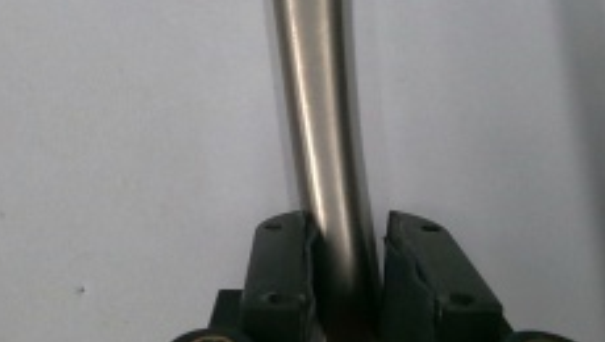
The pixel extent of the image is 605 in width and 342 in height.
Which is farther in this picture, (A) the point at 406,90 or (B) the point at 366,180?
(A) the point at 406,90

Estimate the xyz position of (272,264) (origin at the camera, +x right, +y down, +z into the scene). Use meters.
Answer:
(-0.004, 0.013, 0.079)

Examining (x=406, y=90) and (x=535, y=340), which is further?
(x=406, y=90)

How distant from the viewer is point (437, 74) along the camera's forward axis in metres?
0.117

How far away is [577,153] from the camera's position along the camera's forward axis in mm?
116

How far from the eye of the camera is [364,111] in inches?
4.02

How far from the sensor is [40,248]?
0.110 m

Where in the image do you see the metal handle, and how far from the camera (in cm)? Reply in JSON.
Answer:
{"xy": [324, 98], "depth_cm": 9.3}

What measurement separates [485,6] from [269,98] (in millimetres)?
50

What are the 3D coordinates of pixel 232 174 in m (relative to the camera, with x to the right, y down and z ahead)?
(-0.014, 0.001, 0.112)

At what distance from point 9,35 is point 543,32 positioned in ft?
0.352

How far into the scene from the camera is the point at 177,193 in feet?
0.369

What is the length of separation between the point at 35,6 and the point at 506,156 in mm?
99

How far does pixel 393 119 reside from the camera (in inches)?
4.52

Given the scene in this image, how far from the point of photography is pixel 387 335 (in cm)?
8.6

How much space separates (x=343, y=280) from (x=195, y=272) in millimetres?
34

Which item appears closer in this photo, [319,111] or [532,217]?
[319,111]

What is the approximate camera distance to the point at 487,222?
0.374ft
